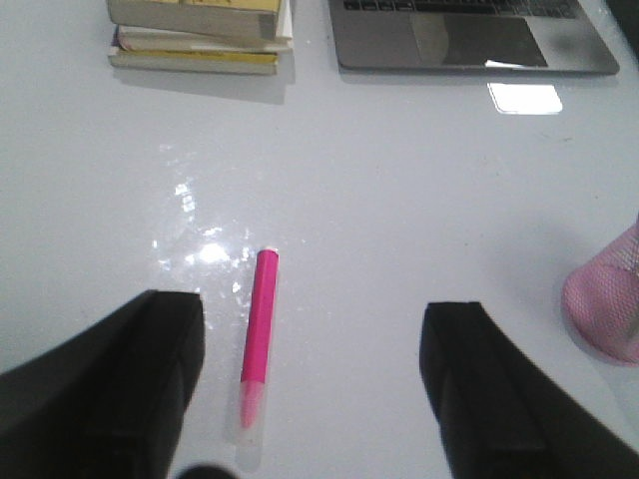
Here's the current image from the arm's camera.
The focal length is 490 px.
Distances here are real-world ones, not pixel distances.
The spot at pixel (319, 411) to the spot at pixel (201, 117), how far? No need to be exact.
Answer:
27 centimeters
the depth at the spot at pixel (319, 411)? No need to be exact.
Answer:
31 centimeters
What depth does the camera see the spot at pixel (201, 117) at? No need to be exact.
Answer:
44 centimeters
Check: the spot at pixel (34, 52) nearer than 20 centimeters to camera? (Y/N)
Answer:
N
What is the distance between the camera and the spot at pixel (150, 149)? No need to be exact.
Answer:
41 centimeters
